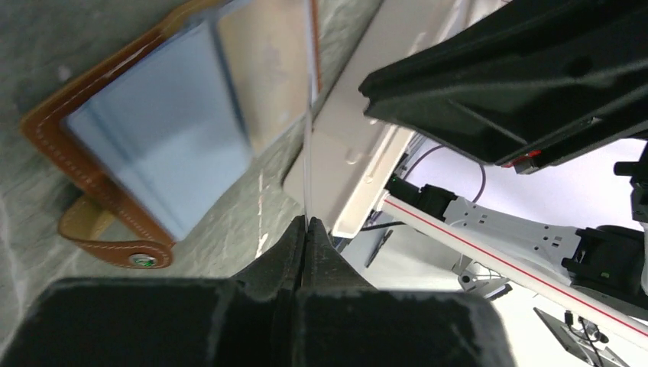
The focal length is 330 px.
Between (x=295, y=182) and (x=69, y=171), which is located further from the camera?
(x=295, y=182)

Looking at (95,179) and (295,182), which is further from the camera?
(295,182)

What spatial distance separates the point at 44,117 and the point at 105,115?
0.65 inches

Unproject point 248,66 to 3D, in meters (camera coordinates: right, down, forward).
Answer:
(-0.037, -0.059, 0.163)

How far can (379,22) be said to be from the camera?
0.903 feet

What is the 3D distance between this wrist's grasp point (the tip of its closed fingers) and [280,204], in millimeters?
157

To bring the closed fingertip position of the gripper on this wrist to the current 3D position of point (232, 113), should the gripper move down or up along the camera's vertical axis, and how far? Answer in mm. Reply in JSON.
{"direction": "up", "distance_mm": 54}

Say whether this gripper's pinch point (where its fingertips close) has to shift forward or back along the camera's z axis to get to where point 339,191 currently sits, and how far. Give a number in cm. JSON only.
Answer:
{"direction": "forward", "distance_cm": 11.7}

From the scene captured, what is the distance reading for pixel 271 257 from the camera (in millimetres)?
96

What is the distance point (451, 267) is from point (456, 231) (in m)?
0.793

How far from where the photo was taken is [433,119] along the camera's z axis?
0.151m

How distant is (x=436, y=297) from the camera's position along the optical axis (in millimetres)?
33

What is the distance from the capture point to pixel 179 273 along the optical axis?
0.221 m

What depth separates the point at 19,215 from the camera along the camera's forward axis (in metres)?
0.118

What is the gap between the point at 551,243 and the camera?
0.449 m

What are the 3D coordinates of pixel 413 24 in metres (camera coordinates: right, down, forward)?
(0.072, -0.129, 0.263)

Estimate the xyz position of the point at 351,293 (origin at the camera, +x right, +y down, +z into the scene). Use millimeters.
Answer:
(3, 11, 33)

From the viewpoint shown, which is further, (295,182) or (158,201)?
(295,182)

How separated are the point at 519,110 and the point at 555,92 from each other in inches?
0.56

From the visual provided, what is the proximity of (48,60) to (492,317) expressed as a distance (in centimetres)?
13.6

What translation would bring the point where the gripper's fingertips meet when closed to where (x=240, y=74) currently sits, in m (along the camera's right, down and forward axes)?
(-0.035, -0.072, 0.012)

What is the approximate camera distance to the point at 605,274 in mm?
392

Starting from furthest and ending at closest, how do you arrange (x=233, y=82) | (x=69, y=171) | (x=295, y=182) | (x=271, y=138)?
(x=295, y=182) → (x=271, y=138) → (x=233, y=82) → (x=69, y=171)

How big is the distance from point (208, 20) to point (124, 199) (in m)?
0.083

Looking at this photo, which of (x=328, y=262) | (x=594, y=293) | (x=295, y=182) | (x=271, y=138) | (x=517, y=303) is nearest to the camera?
(x=328, y=262)

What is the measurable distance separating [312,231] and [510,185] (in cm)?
83.4

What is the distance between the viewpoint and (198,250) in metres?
0.226
